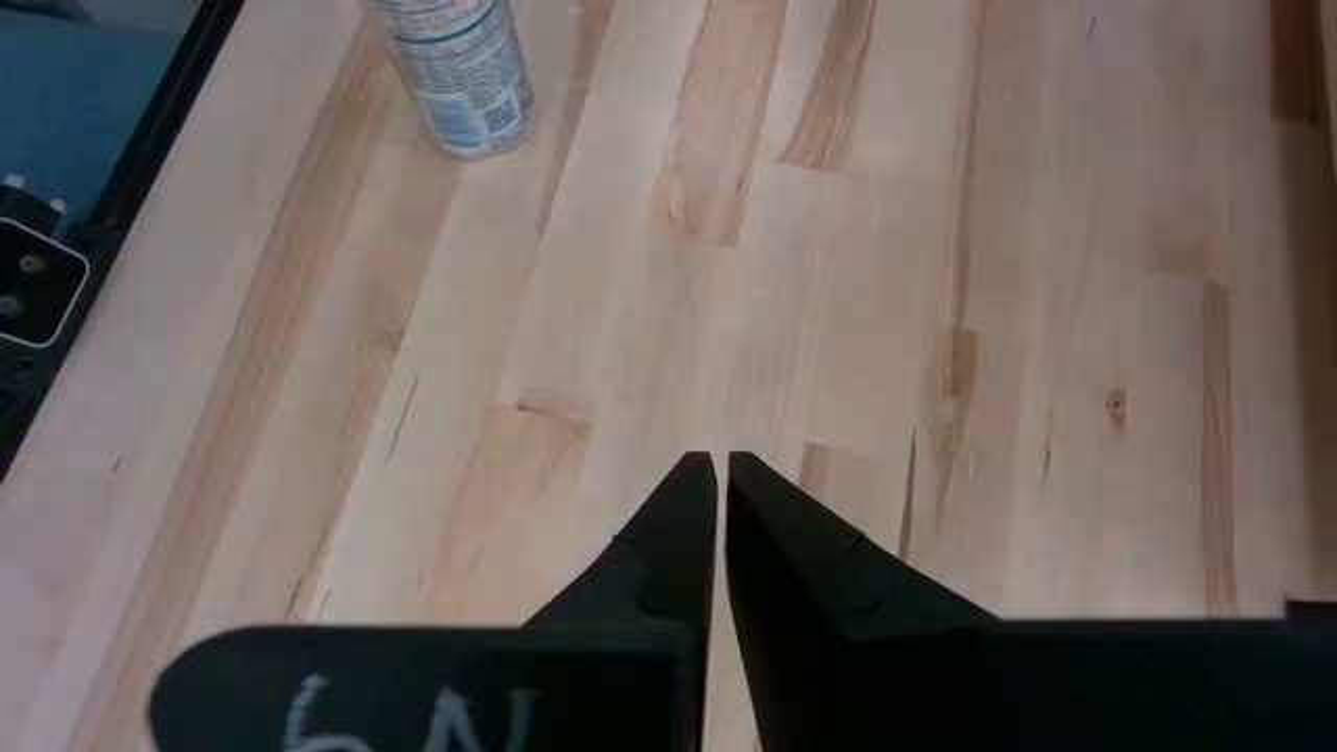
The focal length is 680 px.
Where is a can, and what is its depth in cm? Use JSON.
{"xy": [452, 34], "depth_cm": 24.8}
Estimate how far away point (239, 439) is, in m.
0.282
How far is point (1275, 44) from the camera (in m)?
0.337
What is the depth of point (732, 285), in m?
0.301
